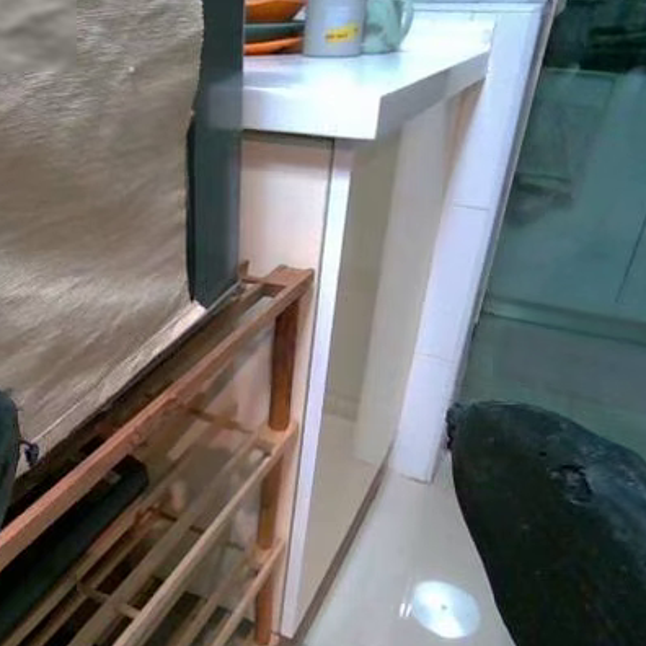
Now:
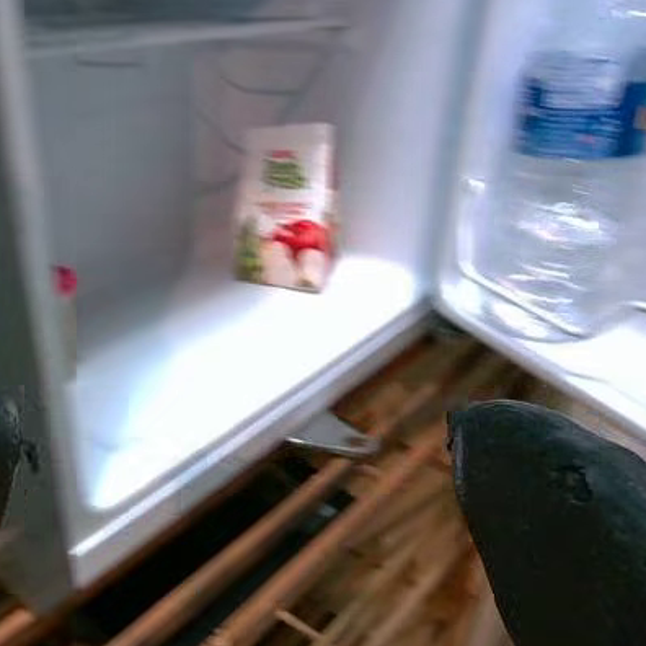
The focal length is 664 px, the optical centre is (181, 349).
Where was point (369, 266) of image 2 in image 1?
hidden
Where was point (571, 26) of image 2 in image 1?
out of view
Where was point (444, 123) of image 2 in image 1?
hidden
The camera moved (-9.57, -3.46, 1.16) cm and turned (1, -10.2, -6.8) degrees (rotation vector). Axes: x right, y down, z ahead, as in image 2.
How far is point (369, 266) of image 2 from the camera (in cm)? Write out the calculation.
In image 1: hidden, so can't triangulate
Estimated depth ≈ 54.0 cm
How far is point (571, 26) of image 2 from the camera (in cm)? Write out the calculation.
In image 1: out of view, so can't triangulate
Estimated depth ≈ 31.7 cm
